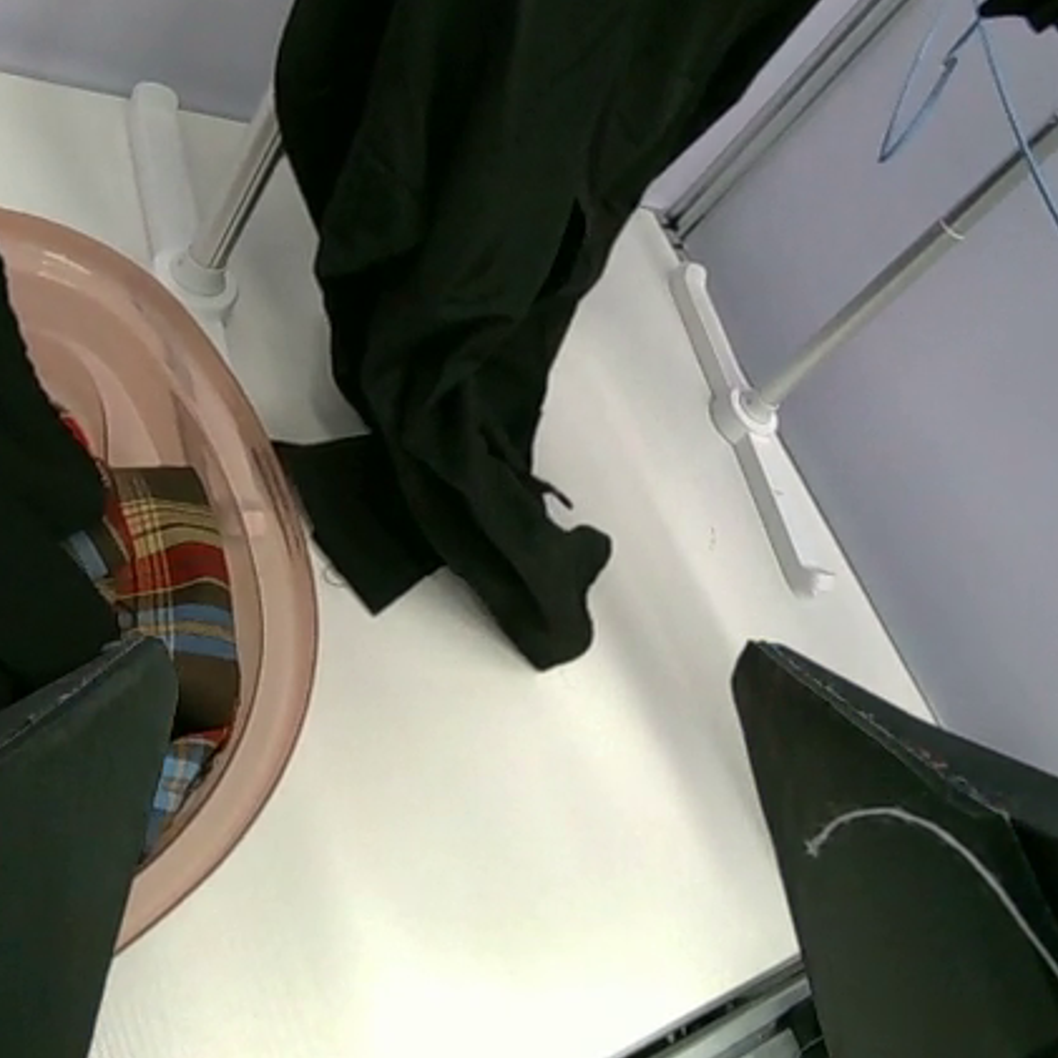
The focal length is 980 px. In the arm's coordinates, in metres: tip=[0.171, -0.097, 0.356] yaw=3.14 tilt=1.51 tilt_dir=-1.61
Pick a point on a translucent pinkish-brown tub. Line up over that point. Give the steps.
Translucent pinkish-brown tub: at (121, 353)
Where the gripper would land: (18, 1011)
Offset right in the image ~ -0.038 m (measured in the arm's xy plane; from this camera angle, the point appears right of the landing spot)
Offset up in the image ~ 0.290 m
Image right, in the arm's axes = (cos(yaw), sin(yaw)) = (cos(3.14), sin(3.14)) = (-1.000, 0.002)
Image up, in the arm's axes = (-sin(yaw), cos(yaw)) = (-0.002, -1.000)
Move = offset right * image right + offset up * image up = -0.038 * (-1.000, 0.002) + 0.290 * (-0.002, -1.000) = (0.037, -0.290) m
Goal = tip + move = (0.171, -0.097) + (0.037, -0.290) = (0.208, -0.387) m
Length of the move = sqrt(0.037**2 + (-0.290)**2) = 0.292 m
Lined up before moving (within 0.02 m)? 0.292 >= 0.02, so no
